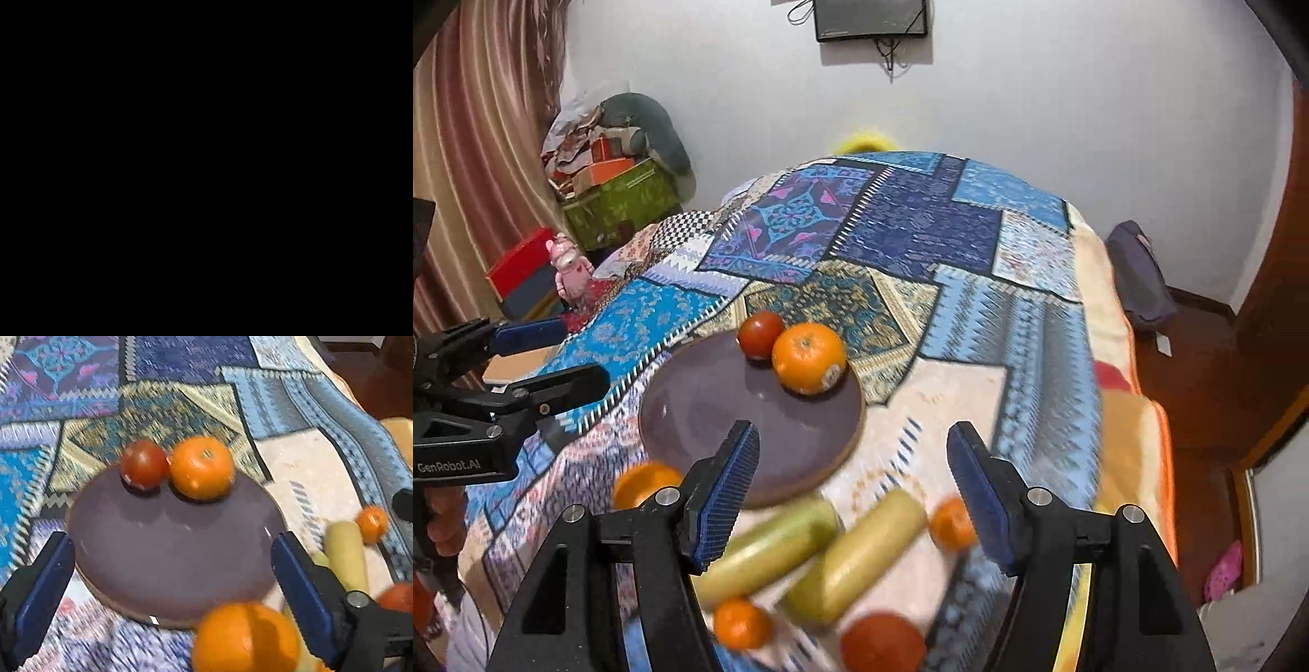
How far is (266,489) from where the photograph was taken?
0.322 metres

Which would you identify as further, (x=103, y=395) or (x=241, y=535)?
(x=103, y=395)

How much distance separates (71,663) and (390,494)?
0.348 meters

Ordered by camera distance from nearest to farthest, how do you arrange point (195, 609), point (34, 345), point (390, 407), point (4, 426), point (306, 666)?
point (306, 666) → point (195, 609) → point (4, 426) → point (34, 345) → point (390, 407)

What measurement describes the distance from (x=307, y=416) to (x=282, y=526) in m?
0.198

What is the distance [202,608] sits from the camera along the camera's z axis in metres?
0.220

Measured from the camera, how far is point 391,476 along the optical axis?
1.046 feet

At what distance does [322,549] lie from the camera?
28.3cm

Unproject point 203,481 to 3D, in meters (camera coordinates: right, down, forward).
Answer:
(-0.003, -0.021, 0.282)

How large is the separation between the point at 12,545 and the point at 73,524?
0.064 meters

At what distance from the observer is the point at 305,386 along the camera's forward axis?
45.2cm

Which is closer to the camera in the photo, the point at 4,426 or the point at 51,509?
the point at 51,509

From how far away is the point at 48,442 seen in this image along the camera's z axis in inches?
13.09

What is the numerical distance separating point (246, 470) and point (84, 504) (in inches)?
7.10

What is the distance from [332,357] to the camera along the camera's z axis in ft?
4.614

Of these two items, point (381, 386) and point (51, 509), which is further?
point (381, 386)

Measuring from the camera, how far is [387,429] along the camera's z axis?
13.85 inches

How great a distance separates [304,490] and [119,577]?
0.208 m

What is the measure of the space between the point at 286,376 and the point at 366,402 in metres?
1.512

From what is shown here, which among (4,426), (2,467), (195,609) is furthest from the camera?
(4,426)

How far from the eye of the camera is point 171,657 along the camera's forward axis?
0.664 feet

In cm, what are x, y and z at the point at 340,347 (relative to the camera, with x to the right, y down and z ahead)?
(95.8, -102.8, 180.7)

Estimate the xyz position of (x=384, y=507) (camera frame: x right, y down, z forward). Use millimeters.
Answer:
(199, 11, 307)
